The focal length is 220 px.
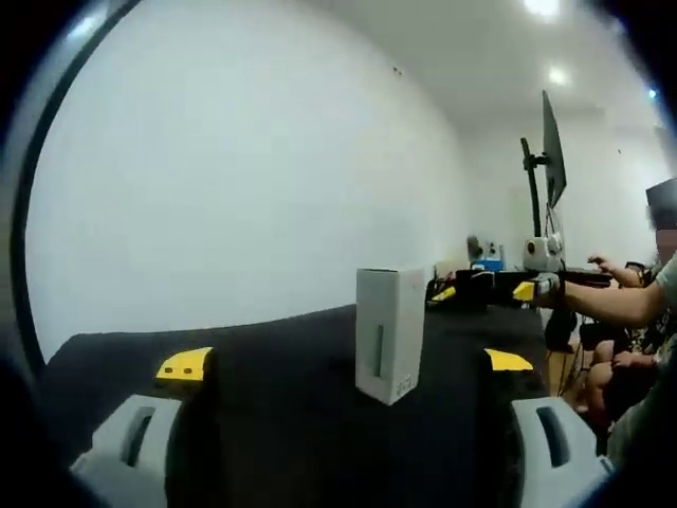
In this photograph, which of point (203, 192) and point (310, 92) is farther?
point (310, 92)

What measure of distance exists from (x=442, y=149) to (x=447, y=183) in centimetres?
31.6

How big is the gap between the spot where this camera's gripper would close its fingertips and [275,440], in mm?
161

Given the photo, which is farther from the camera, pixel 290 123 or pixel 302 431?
pixel 290 123

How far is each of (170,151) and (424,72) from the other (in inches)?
78.34

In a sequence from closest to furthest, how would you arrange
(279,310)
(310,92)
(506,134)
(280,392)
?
(280,392)
(279,310)
(310,92)
(506,134)

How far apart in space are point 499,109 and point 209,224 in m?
2.764

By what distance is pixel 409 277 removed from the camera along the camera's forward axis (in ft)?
0.817

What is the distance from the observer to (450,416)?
0.617 feet

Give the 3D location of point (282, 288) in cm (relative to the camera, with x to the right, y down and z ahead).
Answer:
(-18.5, 10.2, 66.4)

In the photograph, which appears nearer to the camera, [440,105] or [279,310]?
[279,310]

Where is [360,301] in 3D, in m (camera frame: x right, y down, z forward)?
(0.022, 0.058, 0.279)

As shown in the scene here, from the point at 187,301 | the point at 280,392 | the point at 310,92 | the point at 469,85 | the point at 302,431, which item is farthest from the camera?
the point at 469,85

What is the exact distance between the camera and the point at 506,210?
189.3 centimetres

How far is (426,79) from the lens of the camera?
145.1cm

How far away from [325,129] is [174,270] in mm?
722

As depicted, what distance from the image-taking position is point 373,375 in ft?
0.855

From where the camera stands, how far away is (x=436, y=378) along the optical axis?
28.5cm

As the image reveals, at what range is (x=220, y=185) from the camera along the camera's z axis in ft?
1.708

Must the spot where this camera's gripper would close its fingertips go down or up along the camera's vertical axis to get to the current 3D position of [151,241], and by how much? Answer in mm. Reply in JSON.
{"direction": "up", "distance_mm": 82}

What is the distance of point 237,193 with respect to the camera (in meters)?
0.558

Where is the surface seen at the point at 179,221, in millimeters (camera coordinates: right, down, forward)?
(-411, -83, 446)

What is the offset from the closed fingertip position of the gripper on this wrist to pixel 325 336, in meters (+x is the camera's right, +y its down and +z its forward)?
(-0.040, 0.142, 0.381)

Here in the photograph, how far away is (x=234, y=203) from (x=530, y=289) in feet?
2.323

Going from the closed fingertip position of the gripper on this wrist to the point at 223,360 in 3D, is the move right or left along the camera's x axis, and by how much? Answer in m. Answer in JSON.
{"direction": "left", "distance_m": 0.218}

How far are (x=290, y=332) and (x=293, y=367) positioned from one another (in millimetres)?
186

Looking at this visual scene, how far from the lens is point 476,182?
2101 mm
